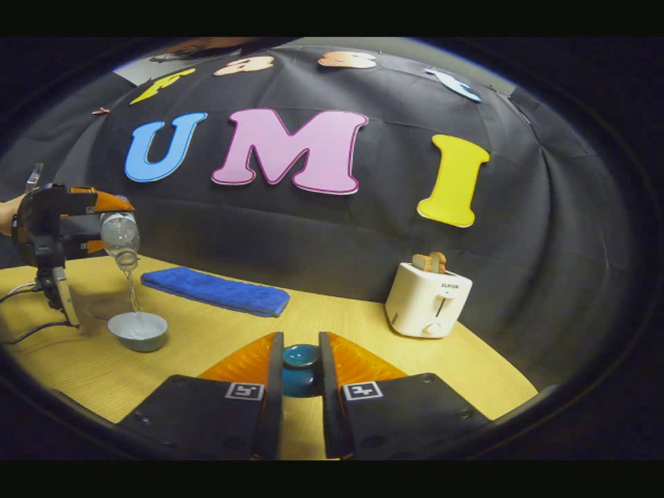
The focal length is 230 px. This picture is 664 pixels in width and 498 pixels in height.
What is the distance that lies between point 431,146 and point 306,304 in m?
0.548

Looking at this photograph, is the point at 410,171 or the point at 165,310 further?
the point at 410,171

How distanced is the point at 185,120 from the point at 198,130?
0.275 feet

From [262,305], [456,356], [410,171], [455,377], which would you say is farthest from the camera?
[410,171]

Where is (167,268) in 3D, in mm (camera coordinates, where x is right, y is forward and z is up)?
(-485, 519, -62)

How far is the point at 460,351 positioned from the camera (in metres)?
0.319

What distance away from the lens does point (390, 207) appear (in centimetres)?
49.6

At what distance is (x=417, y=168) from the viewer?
48.2 cm

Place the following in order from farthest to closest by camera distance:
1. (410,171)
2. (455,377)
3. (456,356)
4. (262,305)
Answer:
(410,171) → (262,305) → (456,356) → (455,377)

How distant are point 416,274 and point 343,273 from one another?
0.214 m

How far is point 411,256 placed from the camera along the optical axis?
0.513 meters

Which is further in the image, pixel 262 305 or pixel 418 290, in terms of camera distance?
pixel 262 305

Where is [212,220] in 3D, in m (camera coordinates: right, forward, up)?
(-0.317, 0.526, 0.091)

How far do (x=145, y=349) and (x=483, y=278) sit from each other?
0.726 meters

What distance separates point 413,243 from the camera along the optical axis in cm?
50.6

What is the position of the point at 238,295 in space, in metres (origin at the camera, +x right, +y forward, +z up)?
(-0.194, 0.425, -0.112)

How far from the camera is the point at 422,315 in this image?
0.346 metres

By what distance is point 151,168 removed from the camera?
474 mm

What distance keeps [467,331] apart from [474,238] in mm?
257

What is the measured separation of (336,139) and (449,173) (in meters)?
0.300

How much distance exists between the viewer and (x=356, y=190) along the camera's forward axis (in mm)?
493

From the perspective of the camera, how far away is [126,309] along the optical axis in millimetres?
250

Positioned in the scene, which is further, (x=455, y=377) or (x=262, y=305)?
(x=262, y=305)
